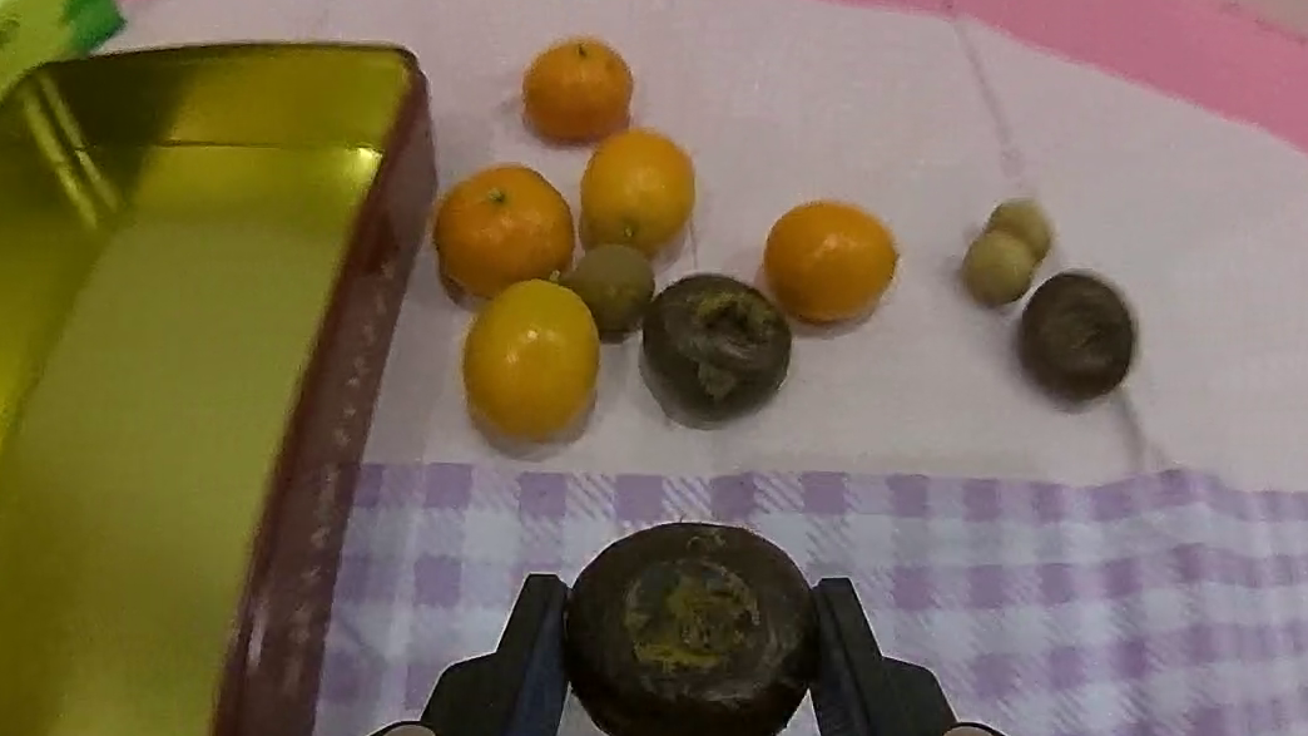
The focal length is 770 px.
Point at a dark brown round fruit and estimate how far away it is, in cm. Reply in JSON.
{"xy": [684, 625], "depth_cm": 10.4}
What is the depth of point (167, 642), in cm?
15.8
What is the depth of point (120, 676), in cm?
15.1
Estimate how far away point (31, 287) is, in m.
0.198
